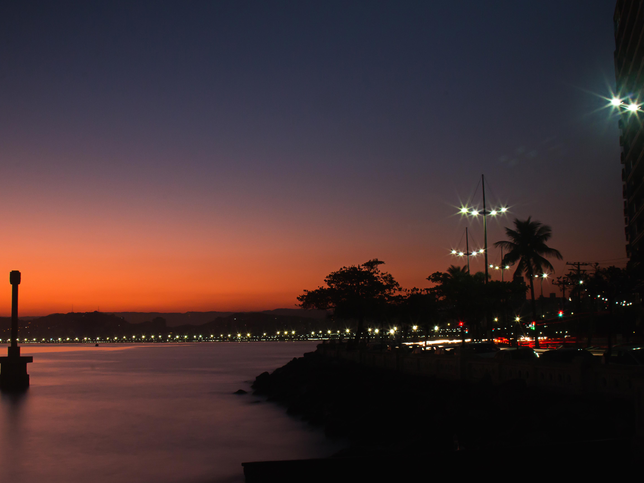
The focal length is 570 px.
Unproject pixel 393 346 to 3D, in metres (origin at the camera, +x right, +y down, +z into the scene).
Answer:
(6.82, 10.10, 54.81)

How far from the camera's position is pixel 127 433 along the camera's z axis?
32.8 metres

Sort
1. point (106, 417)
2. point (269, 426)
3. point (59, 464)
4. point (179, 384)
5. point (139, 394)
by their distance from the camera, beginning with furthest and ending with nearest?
1. point (179, 384)
2. point (139, 394)
3. point (106, 417)
4. point (269, 426)
5. point (59, 464)

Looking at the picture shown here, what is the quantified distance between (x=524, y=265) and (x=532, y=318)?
754 cm

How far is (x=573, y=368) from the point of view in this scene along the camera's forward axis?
17.2m

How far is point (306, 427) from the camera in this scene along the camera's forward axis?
30481mm

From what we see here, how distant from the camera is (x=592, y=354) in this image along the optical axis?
27.8 meters

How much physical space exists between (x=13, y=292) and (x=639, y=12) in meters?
62.9

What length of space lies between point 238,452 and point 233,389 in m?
29.8

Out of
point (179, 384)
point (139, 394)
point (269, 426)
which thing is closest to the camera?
point (269, 426)

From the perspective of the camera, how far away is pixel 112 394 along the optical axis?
54227 millimetres

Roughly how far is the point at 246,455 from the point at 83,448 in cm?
895

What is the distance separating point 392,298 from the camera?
6735 cm

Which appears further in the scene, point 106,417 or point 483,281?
point 483,281

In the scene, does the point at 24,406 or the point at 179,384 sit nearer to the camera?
the point at 24,406

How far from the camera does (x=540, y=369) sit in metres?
19.4

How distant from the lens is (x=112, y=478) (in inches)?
893

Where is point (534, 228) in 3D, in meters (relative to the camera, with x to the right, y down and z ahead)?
(23.56, -1.45, 63.45)

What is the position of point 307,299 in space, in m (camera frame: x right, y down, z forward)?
(-1.74, 6.76, 66.43)

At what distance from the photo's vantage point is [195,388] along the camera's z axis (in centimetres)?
5848

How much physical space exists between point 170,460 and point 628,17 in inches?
2556

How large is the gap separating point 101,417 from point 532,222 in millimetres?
47925

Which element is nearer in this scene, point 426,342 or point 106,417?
point 106,417
